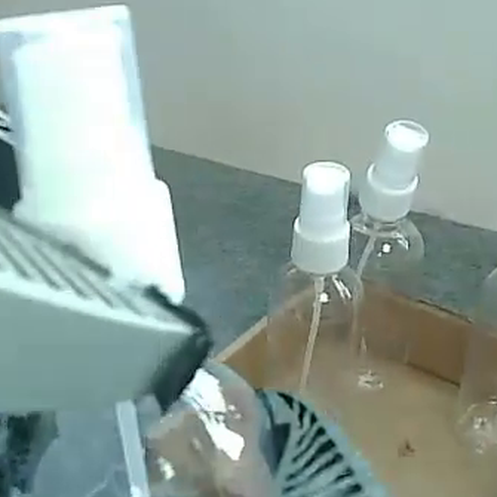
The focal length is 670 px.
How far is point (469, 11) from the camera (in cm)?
42.3
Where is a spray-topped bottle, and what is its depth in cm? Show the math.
Location: (316, 298)
Edge pixels: (282, 276), (359, 286)
Apparent size = √((359 − 282)² + (286 − 276)²) = 78 px
Real size ≈ 3.3 cm
Distance = focal length × real size ÷ apparent size = 670 × 3.3 ÷ 78 = 28.3 cm
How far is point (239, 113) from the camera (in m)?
0.570
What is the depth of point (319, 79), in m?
0.509
